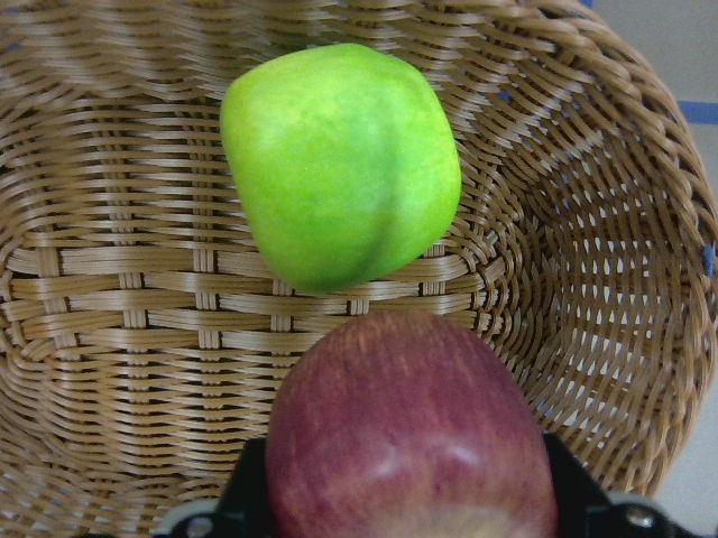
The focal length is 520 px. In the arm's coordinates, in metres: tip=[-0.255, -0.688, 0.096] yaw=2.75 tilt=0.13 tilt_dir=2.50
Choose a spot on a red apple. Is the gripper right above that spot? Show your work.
Red apple: at (405, 434)
Spot straight below the gripper: (365, 368)
Offset right in the image ~ -0.005 m (as if seen from straight overhead; perspective puts the point's pixel right of the landing spot)
Offset up in the image ~ 0.023 m (as if seen from straight overhead; perspective puts the point's pixel below the landing spot)
Image right, in the arm's axes = (cos(yaw), sin(yaw)) = (cos(2.75), sin(2.75)) = (-0.924, 0.382)
Image up, in the arm's axes = (-sin(yaw), cos(yaw)) = (-0.382, -0.924)
Move = offset right * image right + offset up * image up = -0.005 * (-0.924, 0.382) + 0.023 * (-0.382, -0.924) = (-0.004, -0.023) m
New position = tip + move = (-0.255, -0.688) + (-0.004, -0.023) = (-0.259, -0.711) m
Distance to move = sqrt((-0.004)**2 + (-0.023)**2) = 0.023 m
Lined up (within 0.02 m)? 0.023 >= 0.02, so no
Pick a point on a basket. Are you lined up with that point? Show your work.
Basket: at (153, 336)
Spot straight below the gripper: (365, 368)
Offset right in the image ~ -0.093 m
Offset up in the image ~ 0.020 m
Image right, in the arm's axes = (cos(yaw), sin(yaw)) = (cos(2.75), sin(2.75)) = (-0.924, 0.382)
Image up, in the arm's axes = (-sin(yaw), cos(yaw)) = (-0.382, -0.924)
Move = offset right * image right + offset up * image up = -0.093 * (-0.924, 0.382) + 0.020 * (-0.382, -0.924) = (0.078, -0.054) m
New position = tip + move = (-0.255, -0.688) + (0.078, -0.054) = (-0.177, -0.742) m
Distance to move = sqrt(0.078**2 + (-0.054)**2) = 0.095 m
Lined up (within 0.02 m)? 0.095 >= 0.02, so no
